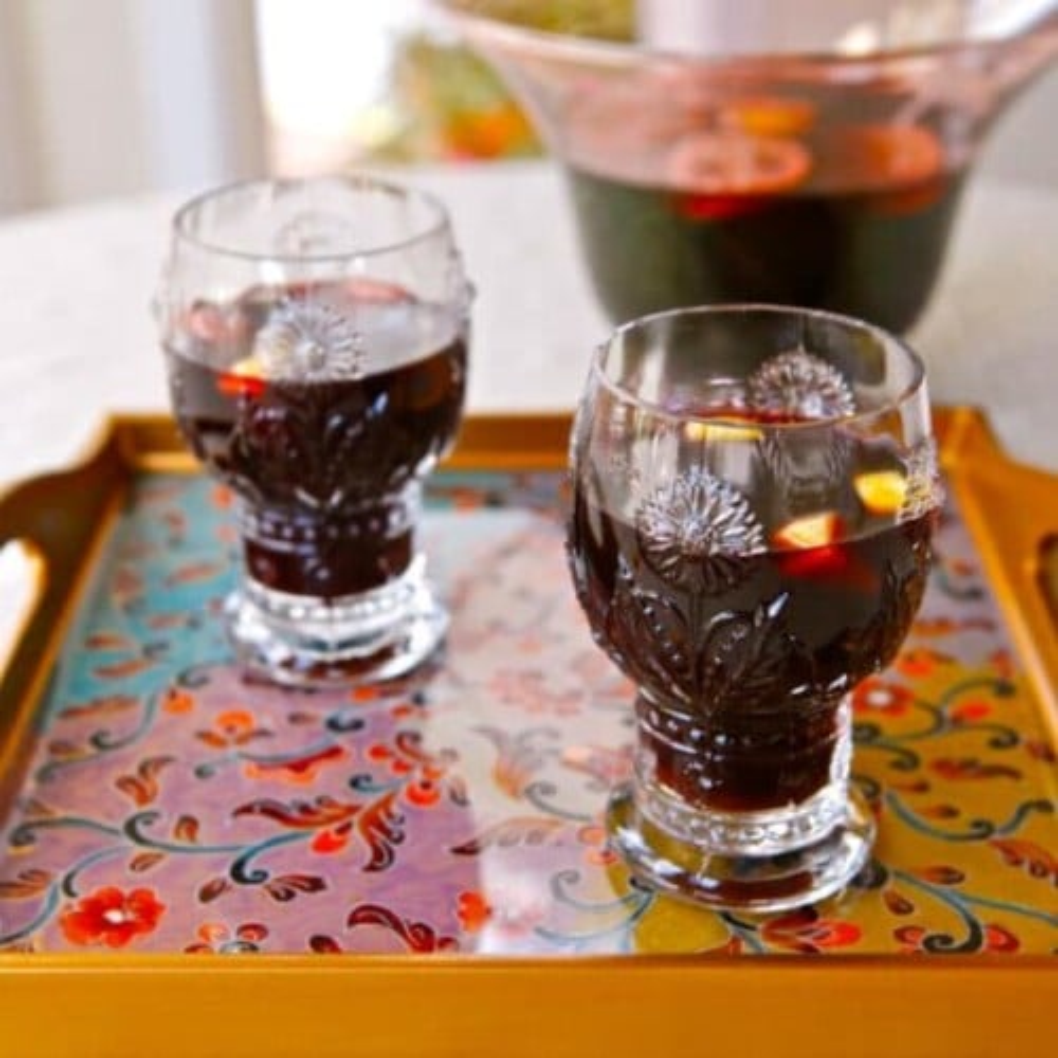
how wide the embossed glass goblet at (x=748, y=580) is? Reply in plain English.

The physical width of the embossed glass goblet at (x=748, y=580) comes out to 9 centimetres.

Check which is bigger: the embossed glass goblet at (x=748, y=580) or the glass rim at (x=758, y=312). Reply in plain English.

Regardless of how they appear in the image, the bigger of the embossed glass goblet at (x=748, y=580) and the glass rim at (x=758, y=312) is the embossed glass goblet.

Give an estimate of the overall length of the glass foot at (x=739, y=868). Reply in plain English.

The estimated length of the glass foot at (x=739, y=868) is 6 centimetres.

